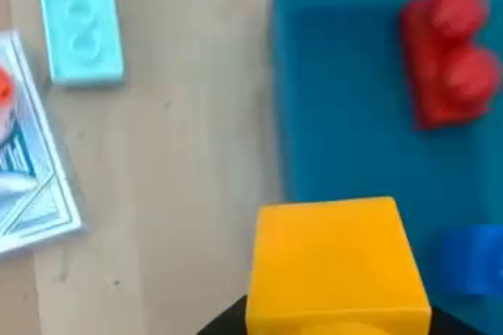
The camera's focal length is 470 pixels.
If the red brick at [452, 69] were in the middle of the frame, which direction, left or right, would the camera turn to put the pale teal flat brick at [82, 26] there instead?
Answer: left
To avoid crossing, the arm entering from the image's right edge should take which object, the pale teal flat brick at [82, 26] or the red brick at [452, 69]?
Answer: the red brick
